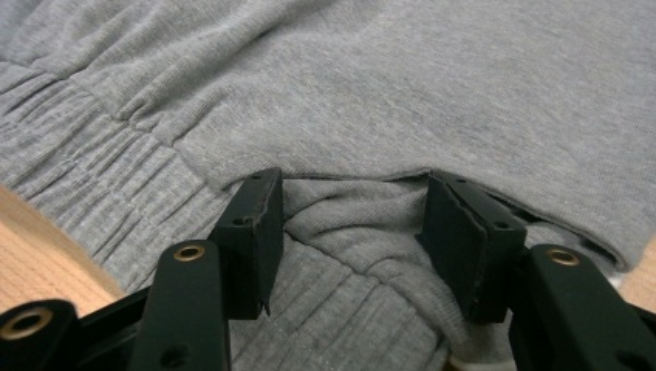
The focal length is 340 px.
- shallower of the garment @ (x=433, y=85) and pixel (x=469, y=186): Pixel (x=469, y=186)
- further back: pixel (x=322, y=343) or pixel (x=319, y=16): Pixel (x=319, y=16)
- pixel (x=109, y=85) distance from lens: 141 mm
- pixel (x=85, y=212) z-depth: 110 mm
